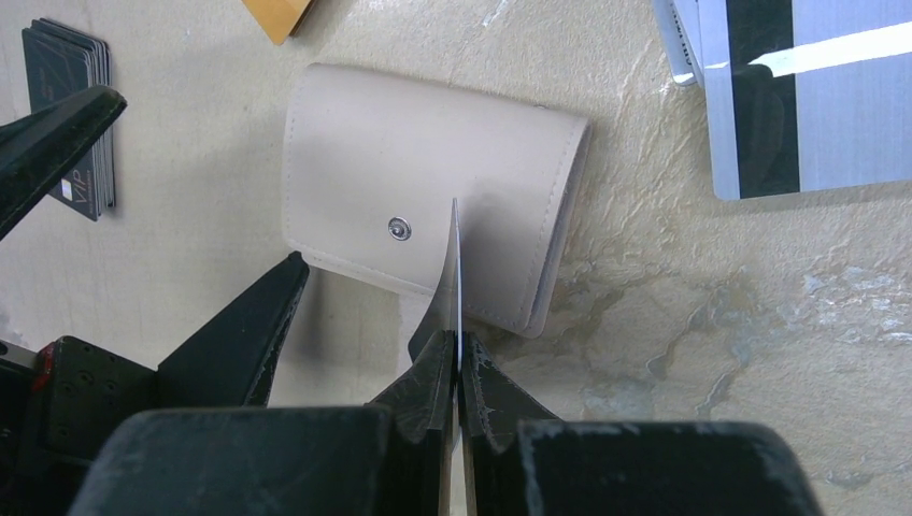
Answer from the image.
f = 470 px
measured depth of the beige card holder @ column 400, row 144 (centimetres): 15.7
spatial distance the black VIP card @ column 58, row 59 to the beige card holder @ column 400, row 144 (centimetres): 20.7
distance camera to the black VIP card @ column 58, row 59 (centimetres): 23.2
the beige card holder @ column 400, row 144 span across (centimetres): 7.5
